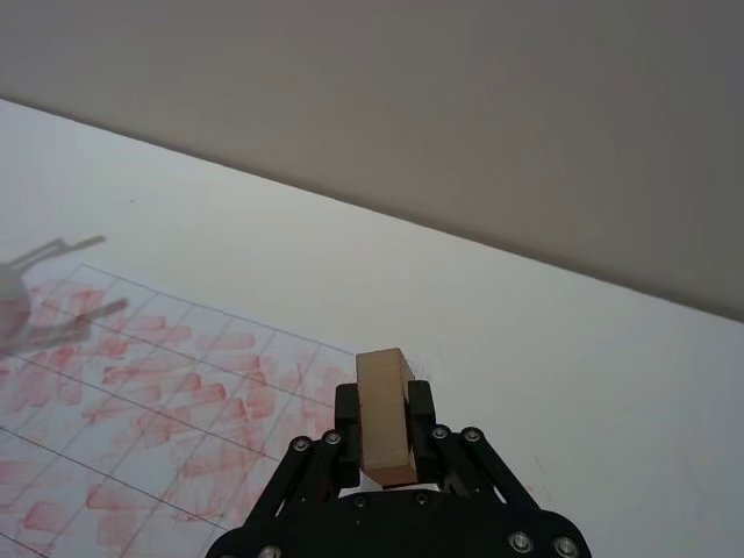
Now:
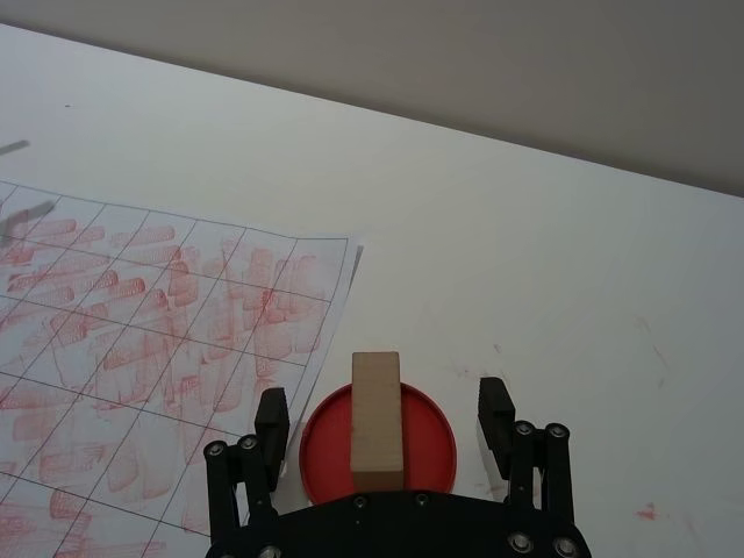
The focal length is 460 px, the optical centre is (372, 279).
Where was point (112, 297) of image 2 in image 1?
[194, 401]
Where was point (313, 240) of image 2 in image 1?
hidden
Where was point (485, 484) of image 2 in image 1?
out of view
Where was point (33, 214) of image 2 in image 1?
[128, 308]
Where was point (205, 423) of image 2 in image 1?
hidden
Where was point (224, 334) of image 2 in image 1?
hidden
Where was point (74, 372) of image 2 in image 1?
[156, 476]
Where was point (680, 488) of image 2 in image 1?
out of view
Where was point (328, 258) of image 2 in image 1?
hidden
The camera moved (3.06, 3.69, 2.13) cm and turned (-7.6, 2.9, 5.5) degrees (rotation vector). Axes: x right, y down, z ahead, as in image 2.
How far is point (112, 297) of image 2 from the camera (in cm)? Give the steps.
In image 1: (194, 401)
Lens distortion: small
Corrected for the turn = (194, 401) rotated by (7.6, -2.9, -5.5) degrees = (182, 357)
Shift in x = 182 - 112 = 70 px
Pixels from centre = 182 - 372 = -190 px
Depth = (focal length × move right - pixels from centre × move ahead) / shift = (460 × 3.06 - (-190) × 2.13) / 70 = (1407.6 - (-404.7)) / 70 = 1812.3 / 70 = 25.9 cm
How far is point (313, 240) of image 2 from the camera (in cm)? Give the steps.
In image 1: hidden, so can't triangulate
Estimated depth ≈ 26.9 cm
